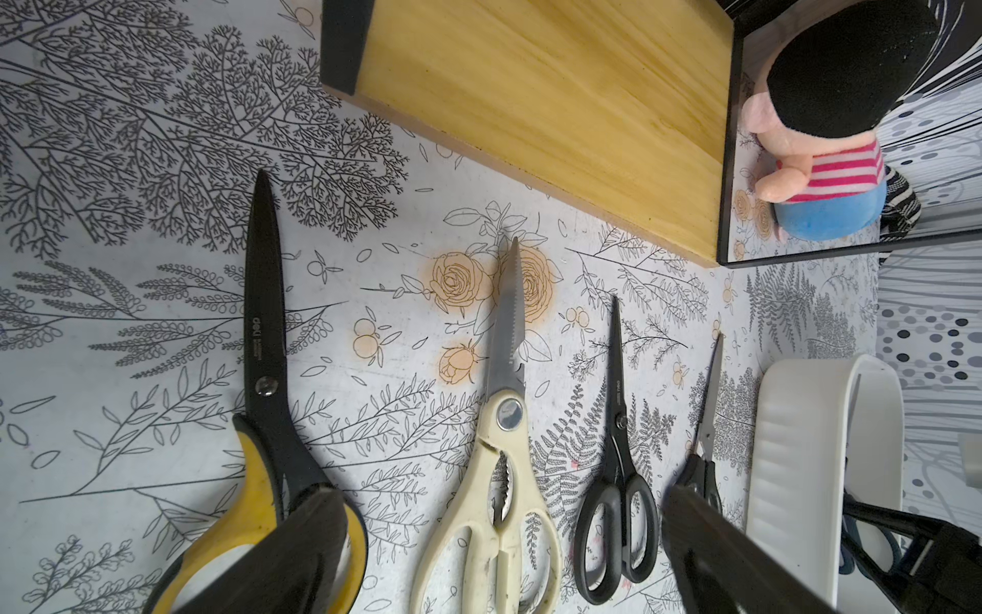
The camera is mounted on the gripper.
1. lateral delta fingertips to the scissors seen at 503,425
0.3 cm right.
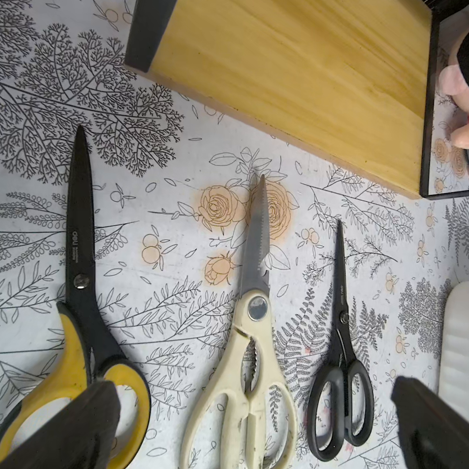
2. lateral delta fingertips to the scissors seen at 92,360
7.9 cm left.
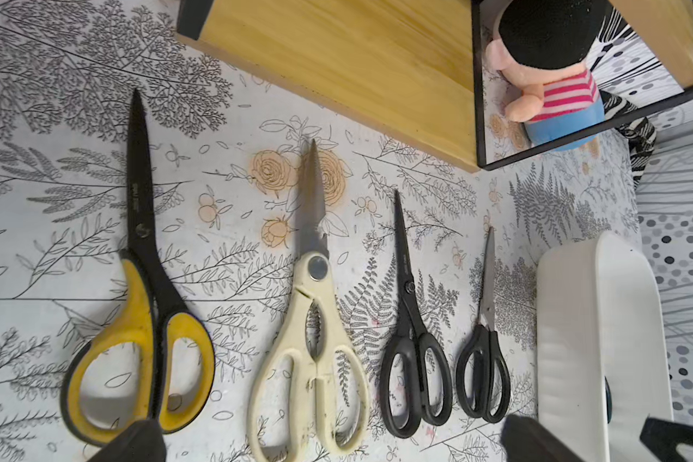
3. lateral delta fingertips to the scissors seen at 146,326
8.7 cm left.
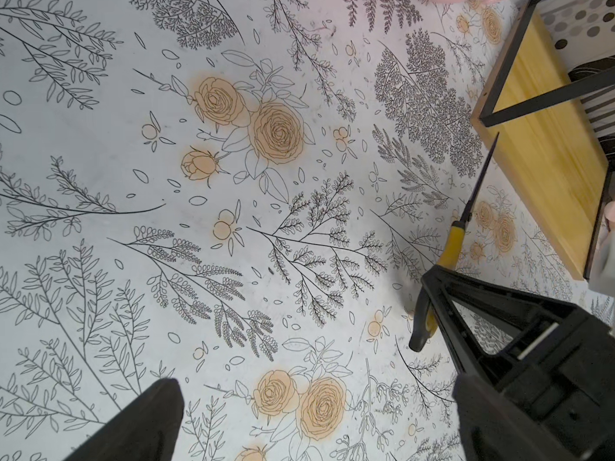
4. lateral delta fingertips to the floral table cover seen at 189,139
7.0 cm left.
